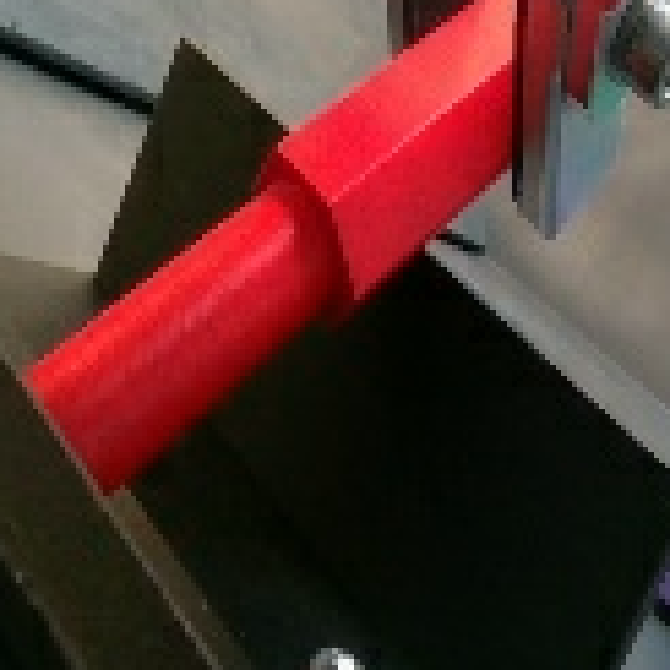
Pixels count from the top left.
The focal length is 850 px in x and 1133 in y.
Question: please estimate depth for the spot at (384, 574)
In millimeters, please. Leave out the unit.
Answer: 134

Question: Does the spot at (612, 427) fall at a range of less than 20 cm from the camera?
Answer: Yep.

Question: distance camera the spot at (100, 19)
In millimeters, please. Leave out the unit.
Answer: 341

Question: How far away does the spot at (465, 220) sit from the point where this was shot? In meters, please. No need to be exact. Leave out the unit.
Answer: 0.57

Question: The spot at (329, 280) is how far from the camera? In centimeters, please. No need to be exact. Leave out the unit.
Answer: 12

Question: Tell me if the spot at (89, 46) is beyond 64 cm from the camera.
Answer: Nope.

